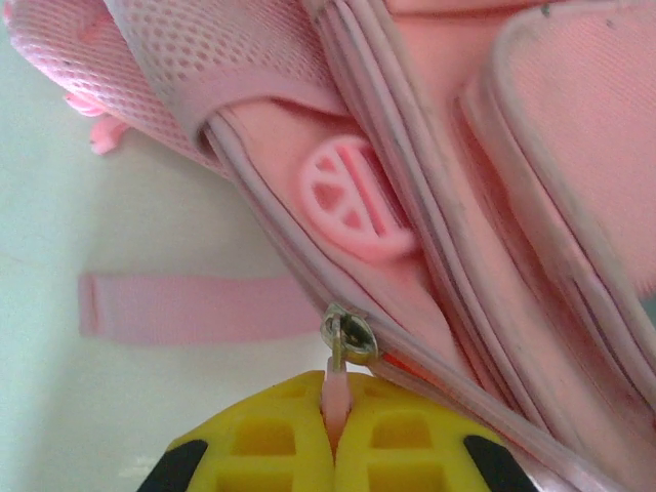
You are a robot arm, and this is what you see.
I want to know how far the loose pink strap seen at (185, 305) is from the camera. Round it. Reply in plain English.
Answer: Relative to the camera, the loose pink strap seen at (185, 305) sits at a depth of 18 cm.
Let me know the depth of the metal slider seen at (346, 336). Round it. Reply in plain English.
Answer: Along the camera's viewing axis, the metal slider seen at (346, 336) is 8 cm out.
depth of the spot at (122, 448)
Round it. Reply in plain English.
Answer: As far as I can tell, the spot at (122, 448) is 17 cm from the camera.
Quick one: depth of the round pink badge seen at (354, 195)? Round it. Reply in plain English.
Answer: Measured from the camera, the round pink badge seen at (354, 195) is 9 cm away.
What's the range from the camera to the spot at (172, 173)? Round it. Reply in plain English.
Answer: Seen from the camera, the spot at (172, 173) lies at a depth of 18 cm.
what depth is the spot at (106, 465) at
Round it. Reply in plain English.
Answer: The depth at the spot at (106, 465) is 17 cm.
